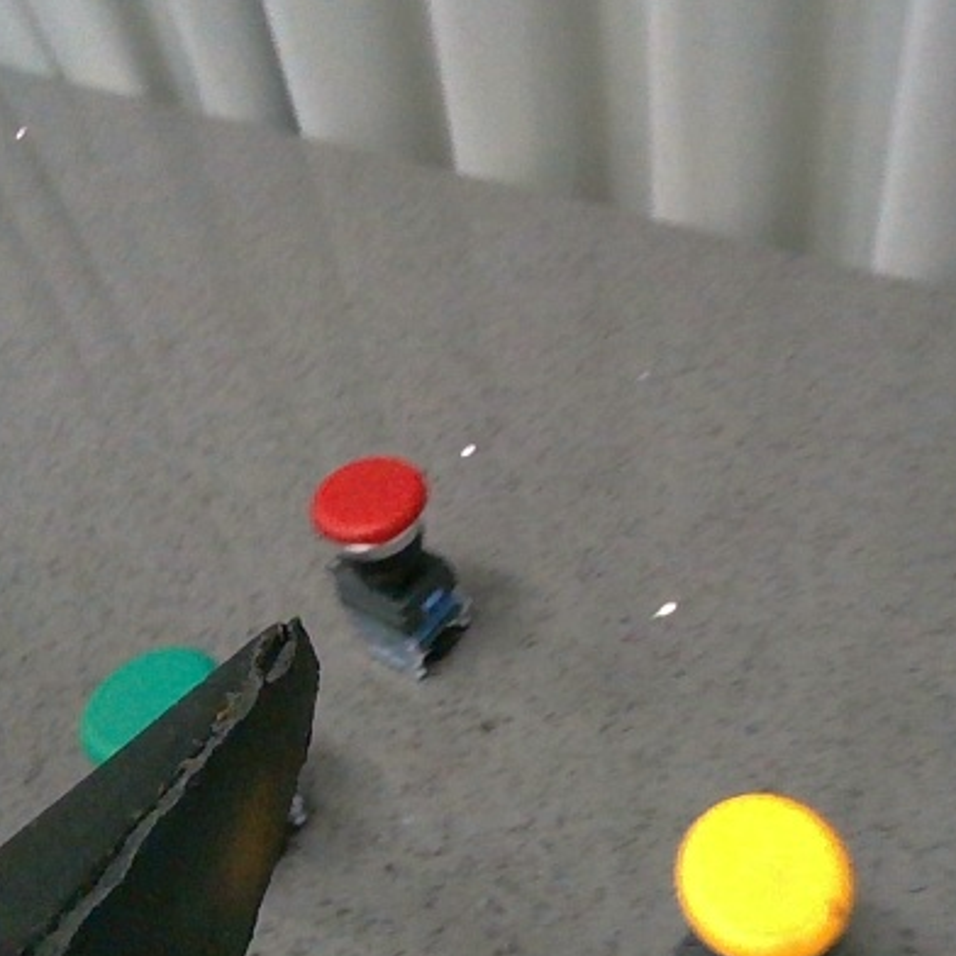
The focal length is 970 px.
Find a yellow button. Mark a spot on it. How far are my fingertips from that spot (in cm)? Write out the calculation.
Where the fingertips would meet: pixel (674, 646), depth ≈ 10.0 cm
Yellow button: pixel (762, 869), depth ≈ 21.7 cm
Ahead = object depth - fingertip depth = 21.7 - 10.0 = 11.7 cm
Right of the fingertips ≈ 2.9 cm
Down from the fingertips ≈ 7.7 cm
Straight-line distance = sqrt(ahead^2 + right^2 + down^2) = sqrt(11.7^2 + 2.9^2 + 7.7^2) = 14.3 cm
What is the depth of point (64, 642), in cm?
37.5
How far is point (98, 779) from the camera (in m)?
0.07
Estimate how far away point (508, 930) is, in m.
0.28
